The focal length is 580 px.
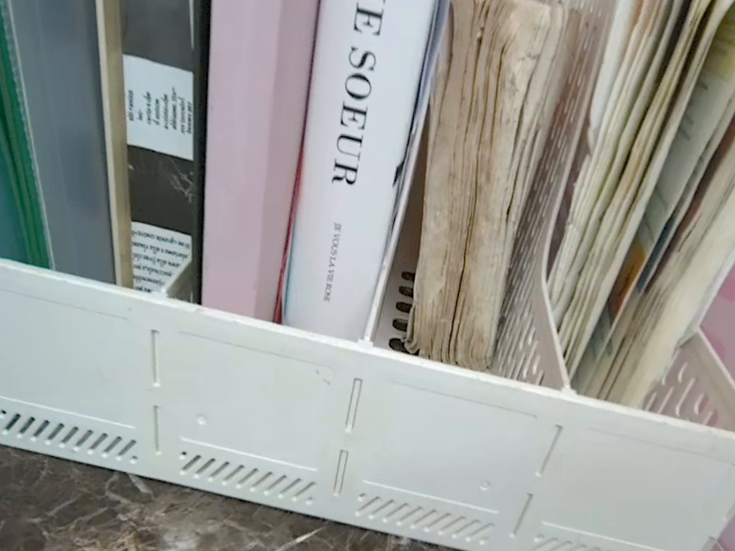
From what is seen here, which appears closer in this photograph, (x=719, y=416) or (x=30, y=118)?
(x=30, y=118)

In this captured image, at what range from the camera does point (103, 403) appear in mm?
246

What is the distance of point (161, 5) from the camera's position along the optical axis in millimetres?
241

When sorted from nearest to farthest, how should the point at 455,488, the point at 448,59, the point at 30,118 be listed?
the point at 30,118, the point at 455,488, the point at 448,59

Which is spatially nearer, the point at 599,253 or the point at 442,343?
the point at 599,253

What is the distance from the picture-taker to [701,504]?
226 millimetres

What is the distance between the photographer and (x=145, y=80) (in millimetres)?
254

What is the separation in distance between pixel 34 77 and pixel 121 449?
0.468 ft

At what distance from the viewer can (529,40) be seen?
0.284 meters

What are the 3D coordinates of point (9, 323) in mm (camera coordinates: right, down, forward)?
(-141, 19, 235)

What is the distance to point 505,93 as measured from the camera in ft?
0.964

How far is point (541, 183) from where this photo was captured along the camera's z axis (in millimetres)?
324

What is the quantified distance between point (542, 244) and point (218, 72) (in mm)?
189

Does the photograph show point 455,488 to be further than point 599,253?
No

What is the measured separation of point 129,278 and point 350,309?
110 millimetres

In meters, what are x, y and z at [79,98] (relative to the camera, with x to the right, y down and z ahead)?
(-0.114, -0.064, 0.244)

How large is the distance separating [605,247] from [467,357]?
11.6 centimetres

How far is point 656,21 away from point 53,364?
10.82 inches

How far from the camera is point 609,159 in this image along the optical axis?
263 mm

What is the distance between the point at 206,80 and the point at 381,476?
6.20 inches

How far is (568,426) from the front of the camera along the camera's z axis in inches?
8.61

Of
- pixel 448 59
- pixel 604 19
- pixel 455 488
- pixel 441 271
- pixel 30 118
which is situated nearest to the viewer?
pixel 30 118

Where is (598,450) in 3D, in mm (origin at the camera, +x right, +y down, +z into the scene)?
(92, 65, 221)
